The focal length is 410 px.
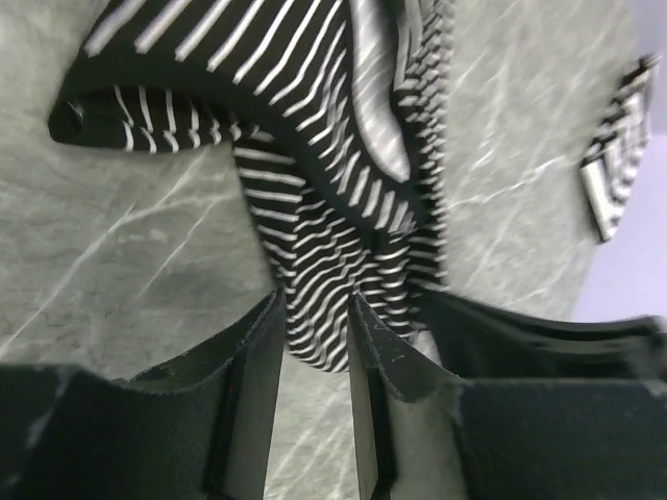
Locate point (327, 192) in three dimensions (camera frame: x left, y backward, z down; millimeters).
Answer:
(2, -205, -30)

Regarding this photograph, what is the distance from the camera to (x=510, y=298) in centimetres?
50.1

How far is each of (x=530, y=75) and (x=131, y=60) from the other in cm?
38.6

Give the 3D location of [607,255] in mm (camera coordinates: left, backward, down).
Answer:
(-503, -738, 6)

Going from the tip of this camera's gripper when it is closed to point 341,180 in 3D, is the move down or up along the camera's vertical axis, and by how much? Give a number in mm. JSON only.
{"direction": "up", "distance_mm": 55}

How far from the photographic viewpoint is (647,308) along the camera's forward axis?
0.68 m

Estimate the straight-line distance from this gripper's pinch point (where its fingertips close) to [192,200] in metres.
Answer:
0.09

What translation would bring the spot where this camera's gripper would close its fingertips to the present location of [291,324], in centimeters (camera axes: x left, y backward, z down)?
(1.9, -9.7, 2.6)

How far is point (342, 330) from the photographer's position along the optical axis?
290 mm

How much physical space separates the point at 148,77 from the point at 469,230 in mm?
319

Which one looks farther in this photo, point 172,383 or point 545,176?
point 545,176

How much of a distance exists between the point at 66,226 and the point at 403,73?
19.1cm

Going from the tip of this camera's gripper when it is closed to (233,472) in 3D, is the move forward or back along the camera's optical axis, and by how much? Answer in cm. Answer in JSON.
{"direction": "back", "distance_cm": 6.2}

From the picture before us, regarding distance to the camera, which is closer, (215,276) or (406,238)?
(215,276)

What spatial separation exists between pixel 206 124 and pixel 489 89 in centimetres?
27.6

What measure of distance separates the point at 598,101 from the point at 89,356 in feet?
2.10

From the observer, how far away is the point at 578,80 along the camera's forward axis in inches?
18.77

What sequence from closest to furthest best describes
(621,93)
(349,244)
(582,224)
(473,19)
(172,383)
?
1. (172,383)
2. (349,244)
3. (473,19)
4. (621,93)
5. (582,224)

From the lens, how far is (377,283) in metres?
0.28

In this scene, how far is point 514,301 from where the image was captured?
1.687 feet

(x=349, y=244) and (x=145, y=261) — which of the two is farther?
(x=349, y=244)

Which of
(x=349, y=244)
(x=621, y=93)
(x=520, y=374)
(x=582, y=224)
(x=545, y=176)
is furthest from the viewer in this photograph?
(x=582, y=224)

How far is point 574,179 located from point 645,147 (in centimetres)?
34.2

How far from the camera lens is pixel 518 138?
1.340 feet

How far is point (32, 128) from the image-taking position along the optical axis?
147mm

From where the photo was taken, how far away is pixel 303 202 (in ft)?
0.70

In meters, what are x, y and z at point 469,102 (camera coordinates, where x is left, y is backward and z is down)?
(-0.113, -0.333, -0.123)
